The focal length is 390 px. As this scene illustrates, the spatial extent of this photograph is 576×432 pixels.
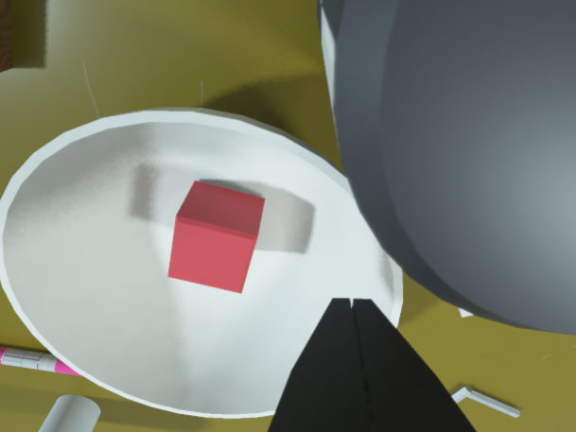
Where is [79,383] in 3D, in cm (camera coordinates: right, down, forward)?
(-13.3, 10.7, 24.9)

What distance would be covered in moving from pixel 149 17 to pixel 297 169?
2.87 inches

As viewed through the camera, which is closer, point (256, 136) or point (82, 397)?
point (256, 136)

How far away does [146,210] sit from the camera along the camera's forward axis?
0.170 meters

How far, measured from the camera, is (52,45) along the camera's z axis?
13.9 centimetres

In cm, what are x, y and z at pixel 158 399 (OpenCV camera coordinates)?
(-5.9, 8.3, 17.7)

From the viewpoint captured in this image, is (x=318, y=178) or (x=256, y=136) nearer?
(x=256, y=136)

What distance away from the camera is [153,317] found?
0.189 meters

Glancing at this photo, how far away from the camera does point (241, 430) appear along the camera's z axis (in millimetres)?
271

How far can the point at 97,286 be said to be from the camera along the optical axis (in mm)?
174

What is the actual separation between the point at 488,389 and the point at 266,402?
143mm

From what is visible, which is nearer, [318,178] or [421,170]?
[421,170]

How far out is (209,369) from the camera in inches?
7.49

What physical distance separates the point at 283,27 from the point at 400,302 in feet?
0.337

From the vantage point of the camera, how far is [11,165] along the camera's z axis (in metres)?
0.167

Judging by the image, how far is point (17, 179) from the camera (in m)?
0.116

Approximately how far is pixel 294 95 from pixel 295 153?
4.7 centimetres

